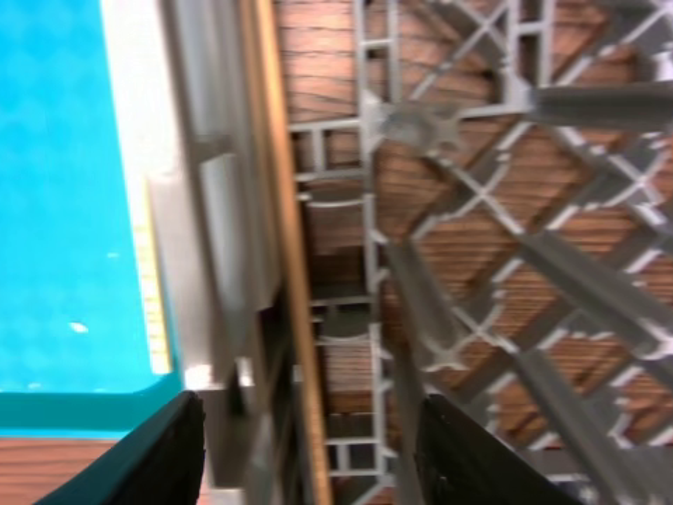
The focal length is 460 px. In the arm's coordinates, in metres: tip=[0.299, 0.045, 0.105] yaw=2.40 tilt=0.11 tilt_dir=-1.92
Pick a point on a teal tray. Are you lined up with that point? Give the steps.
Teal tray: pixel (18, 338)
Spot straight below the gripper: (320, 251)
Gap right in the picture ~ -0.147 m
Gap up in the picture ~ -0.049 m
Picture right, in the arm's axes = (cos(yaw), sin(yaw)) = (cos(2.40), sin(2.40)) = (-0.737, 0.675)
Picture up, in the arm's axes = (-sin(yaw), cos(yaw)) = (-0.675, -0.737)
Move = gap right * picture right + gap up * picture up = -0.147 * (-0.737, 0.675) + (-0.049) * (-0.675, -0.737) = (0.141, -0.063) m
Goal = tip + move = (0.299, 0.045) + (0.141, -0.063) = (0.440, -0.018) m
Length of the move = sqrt(0.141**2 + (-0.063)**2) = 0.154 m
Lined up (within 0.02 m)? 0.154 >= 0.02, so no
